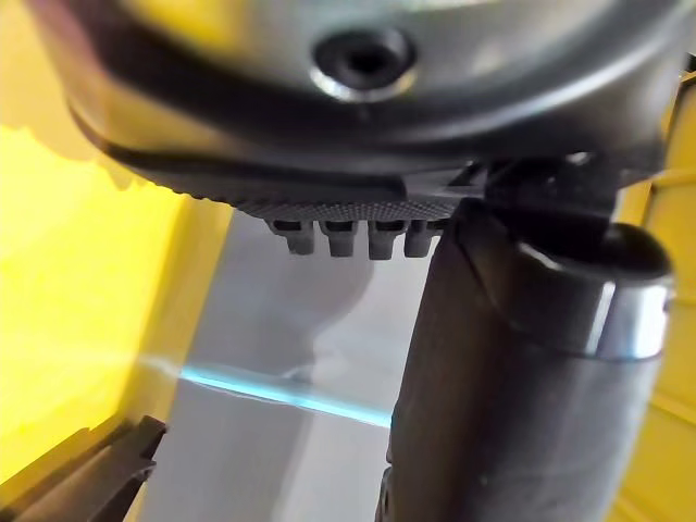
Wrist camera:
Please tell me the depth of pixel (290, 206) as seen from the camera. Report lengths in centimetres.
7.2 cm or so.

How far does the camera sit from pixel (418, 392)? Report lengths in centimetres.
Approximately 6.5 cm.

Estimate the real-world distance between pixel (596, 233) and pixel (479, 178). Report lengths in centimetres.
About 1.9 cm.

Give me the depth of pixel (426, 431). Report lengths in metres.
Looks like 0.061 m.

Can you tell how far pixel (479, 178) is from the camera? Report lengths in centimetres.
It's roughly 5.3 cm from the lens.

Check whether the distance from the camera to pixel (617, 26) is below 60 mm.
Yes

